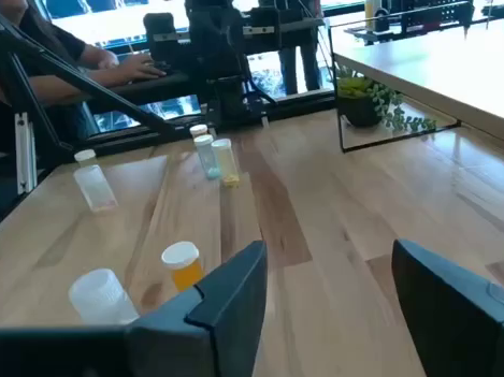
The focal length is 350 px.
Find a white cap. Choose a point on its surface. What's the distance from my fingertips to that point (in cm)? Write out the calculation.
Where the fingertips would meet: at (336, 253), depth ~ 10.9 cm
White cap: at (180, 256), depth ~ 26.3 cm
Forward = object depth - fingertip depth = 26.3 - 10.9 = 15.4 cm
Right of the fingertips ~ -10.4 cm
Down from the fingertips ~ 2.9 cm
Total distance = sqrt(forward**2 + right**2 + down**2) = sqrt(15.4**2 + (-10.4)**2 + 2.9**2) = 18.8 cm
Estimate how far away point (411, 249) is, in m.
0.095
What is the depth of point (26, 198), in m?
0.552
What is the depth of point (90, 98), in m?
0.670
